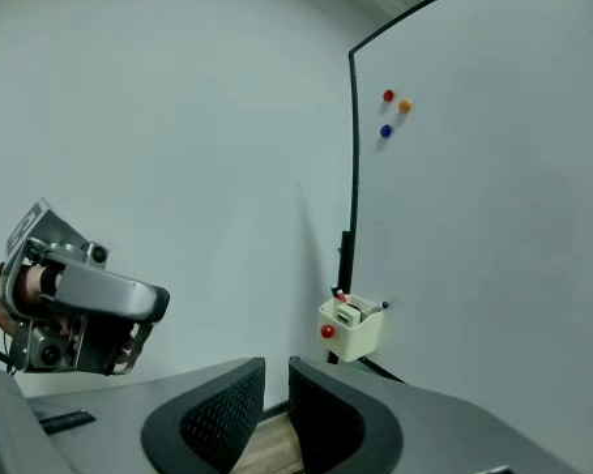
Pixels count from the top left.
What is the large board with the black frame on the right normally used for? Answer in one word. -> Writing
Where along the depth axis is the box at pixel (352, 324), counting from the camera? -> 14.3 inches
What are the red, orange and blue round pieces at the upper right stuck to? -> They are stuck to a whitish board with a black edge.
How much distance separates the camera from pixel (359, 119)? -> 19.1 inches
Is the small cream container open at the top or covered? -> It is open at the top, with a few items sticking out.
